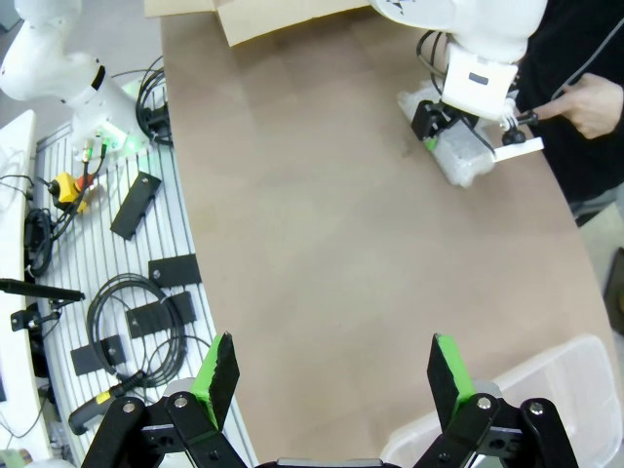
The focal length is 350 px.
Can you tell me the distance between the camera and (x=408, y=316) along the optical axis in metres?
0.467

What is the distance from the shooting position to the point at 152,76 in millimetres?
739

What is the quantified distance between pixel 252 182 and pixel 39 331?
2.143 ft

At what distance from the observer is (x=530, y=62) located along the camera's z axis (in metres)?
0.519

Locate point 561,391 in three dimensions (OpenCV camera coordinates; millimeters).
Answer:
(386, 232, 414)

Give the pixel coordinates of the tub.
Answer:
(546, 391)

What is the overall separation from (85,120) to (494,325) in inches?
35.05

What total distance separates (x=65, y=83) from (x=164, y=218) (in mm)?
360

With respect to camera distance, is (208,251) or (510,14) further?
(208,251)

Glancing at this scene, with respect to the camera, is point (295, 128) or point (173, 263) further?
point (173, 263)

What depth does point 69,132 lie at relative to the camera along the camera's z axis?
797mm

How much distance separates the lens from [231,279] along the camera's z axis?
505mm

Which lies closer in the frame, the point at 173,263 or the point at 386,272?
the point at 386,272

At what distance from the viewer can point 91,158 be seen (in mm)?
703

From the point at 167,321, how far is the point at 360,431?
1.347 ft

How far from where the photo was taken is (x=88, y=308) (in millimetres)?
666

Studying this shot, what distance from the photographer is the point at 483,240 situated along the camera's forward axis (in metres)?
0.480

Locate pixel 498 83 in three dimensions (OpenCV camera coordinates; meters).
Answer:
(0.187, -0.159, 0.295)
